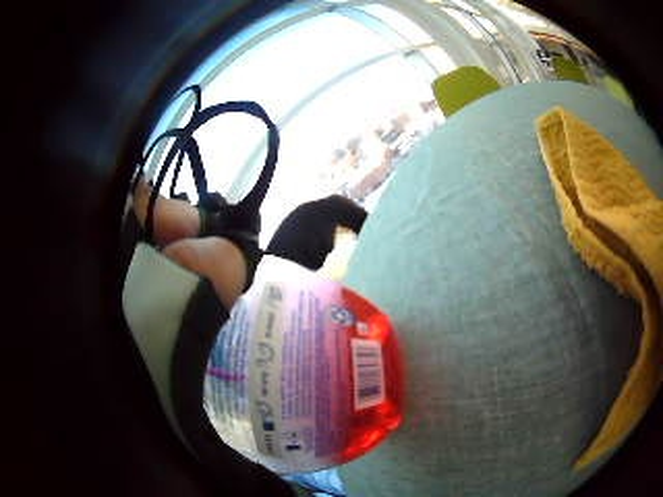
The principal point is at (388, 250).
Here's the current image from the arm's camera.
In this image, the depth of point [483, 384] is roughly 2.7 inches.
